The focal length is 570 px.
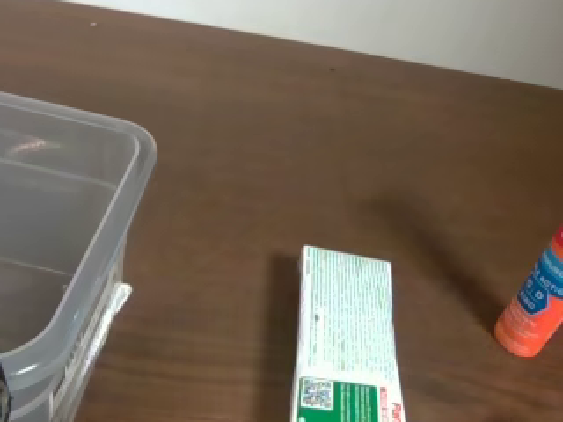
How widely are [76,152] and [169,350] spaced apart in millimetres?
106

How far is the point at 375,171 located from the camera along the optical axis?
1.456 ft

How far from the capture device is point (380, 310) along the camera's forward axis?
0.953 ft

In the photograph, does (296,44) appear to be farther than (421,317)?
Yes

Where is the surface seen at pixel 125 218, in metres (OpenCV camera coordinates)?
(-0.057, 0.003, 0.209)

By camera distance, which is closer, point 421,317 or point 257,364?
point 257,364

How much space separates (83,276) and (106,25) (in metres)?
0.422

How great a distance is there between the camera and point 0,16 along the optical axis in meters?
0.507

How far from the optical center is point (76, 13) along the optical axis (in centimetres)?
54.6

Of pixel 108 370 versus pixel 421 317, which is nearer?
pixel 108 370

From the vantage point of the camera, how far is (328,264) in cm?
30.8

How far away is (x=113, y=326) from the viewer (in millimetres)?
287

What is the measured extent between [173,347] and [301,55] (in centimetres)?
38.0

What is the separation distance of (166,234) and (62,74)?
20.1 centimetres

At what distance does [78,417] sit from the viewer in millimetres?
248

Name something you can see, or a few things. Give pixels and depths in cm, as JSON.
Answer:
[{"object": "box", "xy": [349, 364], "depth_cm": 26.1}]

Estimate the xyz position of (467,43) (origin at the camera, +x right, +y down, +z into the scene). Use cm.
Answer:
(20.5, -18.5, 61.7)

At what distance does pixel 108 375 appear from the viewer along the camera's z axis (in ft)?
0.873
